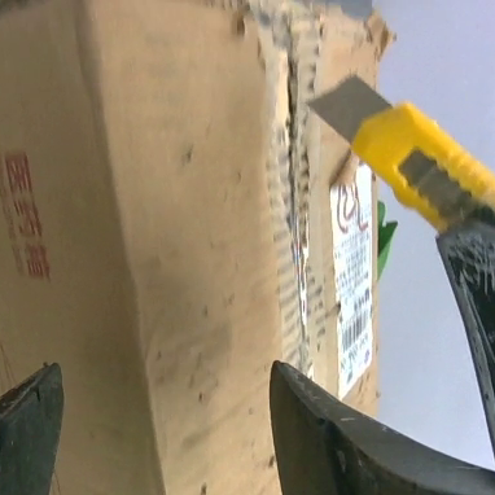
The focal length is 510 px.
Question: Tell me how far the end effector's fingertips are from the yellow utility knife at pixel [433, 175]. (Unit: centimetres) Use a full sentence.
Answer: The straight-line distance between the gripper tips and the yellow utility knife at pixel [433, 175] is 10.3 centimeters.

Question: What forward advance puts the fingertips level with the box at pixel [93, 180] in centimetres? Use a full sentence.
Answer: In the pointing direction, the distance still to close between the jaws and the box at pixel [93, 180] is 2.3 centimeters.

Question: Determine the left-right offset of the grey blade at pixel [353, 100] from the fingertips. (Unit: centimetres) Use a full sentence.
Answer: Taken left-right from the claw, the grey blade at pixel [353, 100] is located 6.2 centimeters right.

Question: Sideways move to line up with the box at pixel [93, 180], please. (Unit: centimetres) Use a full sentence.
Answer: The left/right displacement of the box at pixel [93, 180] relative to the tool tip is 1.7 centimeters left.

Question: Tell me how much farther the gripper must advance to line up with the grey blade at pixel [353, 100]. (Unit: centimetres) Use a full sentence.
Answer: The along-axis distance from the fingertips to the grey blade at pixel [353, 100] works out to 7.8 centimeters.

